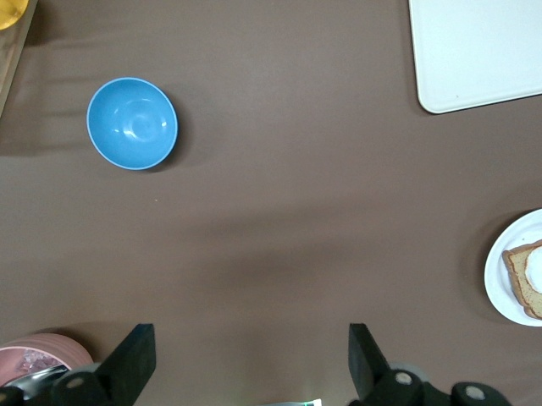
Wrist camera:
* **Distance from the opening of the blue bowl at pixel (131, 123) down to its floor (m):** 0.041
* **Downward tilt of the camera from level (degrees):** 79
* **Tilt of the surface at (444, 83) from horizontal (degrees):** 1
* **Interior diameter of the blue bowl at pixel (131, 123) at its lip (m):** 0.117
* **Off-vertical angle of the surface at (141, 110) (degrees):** 77
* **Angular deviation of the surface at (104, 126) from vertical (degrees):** 38
